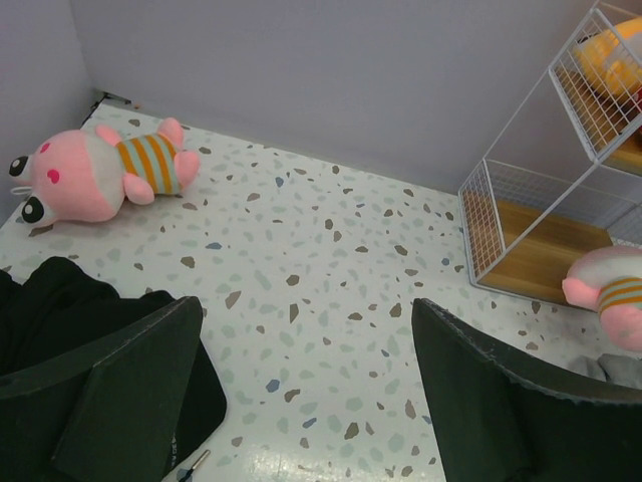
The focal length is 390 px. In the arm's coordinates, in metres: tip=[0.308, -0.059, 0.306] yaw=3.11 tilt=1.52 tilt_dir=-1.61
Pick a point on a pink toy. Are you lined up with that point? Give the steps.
Pink toy: at (81, 175)
Going straight down, the gripper lands at: (244, 456)
Offset right in the image ≈ -0.212 m
Offset up in the image ≈ 0.245 m
Image right, in the arm's axes = (cos(yaw), sin(yaw)) = (cos(3.11), sin(3.11)) = (-1.000, 0.032)
Image up, in the arm's axes = (-sin(yaw), cos(yaw)) = (-0.032, -1.000)
Move = offset right * image right + offset up * image up = -0.212 * (-1.000, 0.032) + 0.245 * (-0.032, -1.000) = (0.204, -0.252) m
Target = tip + move = (0.308, -0.059) + (0.204, -0.252) = (0.512, -0.311) m
Length of the move = sqrt(0.204^2 + (-0.252)^2) = 0.324 m
Lined up (within 0.02 m)? 0.324 >= 0.02, so no
